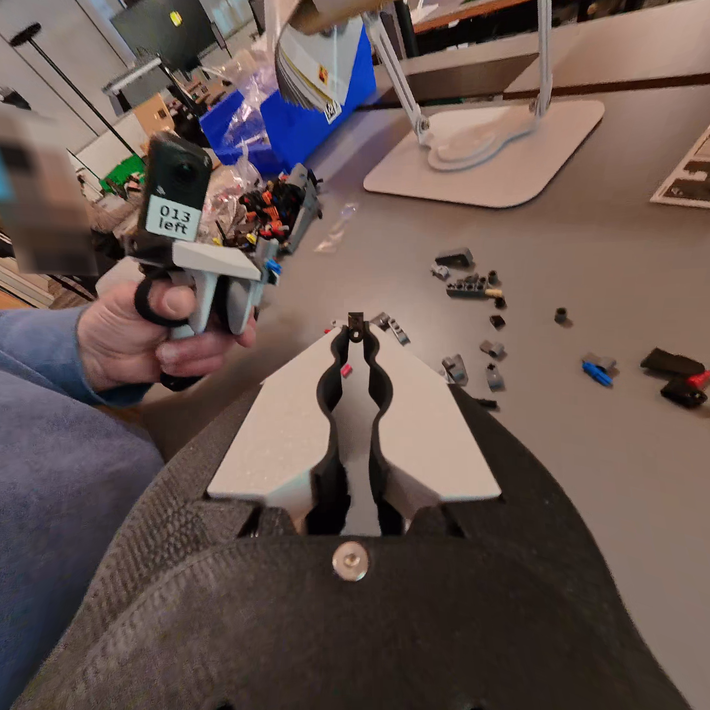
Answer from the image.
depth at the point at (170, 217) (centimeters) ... 26
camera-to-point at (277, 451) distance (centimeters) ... 7
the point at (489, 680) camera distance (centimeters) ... 4
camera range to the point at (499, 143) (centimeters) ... 32
